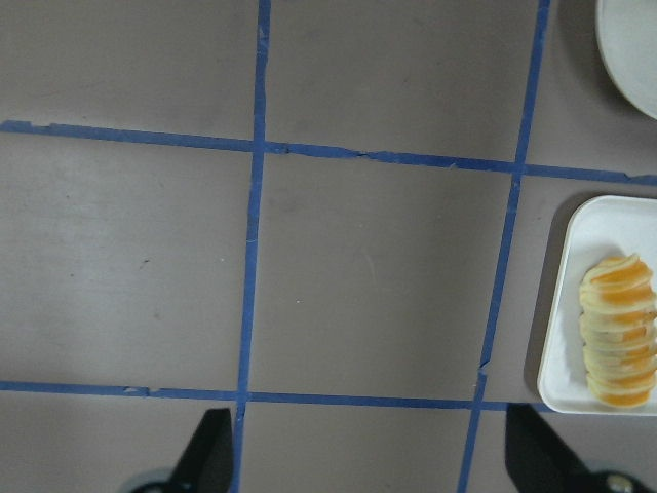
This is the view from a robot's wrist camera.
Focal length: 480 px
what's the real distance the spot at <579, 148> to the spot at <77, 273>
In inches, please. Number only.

18.6

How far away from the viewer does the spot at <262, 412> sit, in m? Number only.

0.476

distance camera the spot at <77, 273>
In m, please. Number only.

0.430

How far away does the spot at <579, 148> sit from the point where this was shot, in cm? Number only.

43.8

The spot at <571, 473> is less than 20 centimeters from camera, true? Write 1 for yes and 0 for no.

1

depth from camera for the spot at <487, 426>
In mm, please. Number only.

500

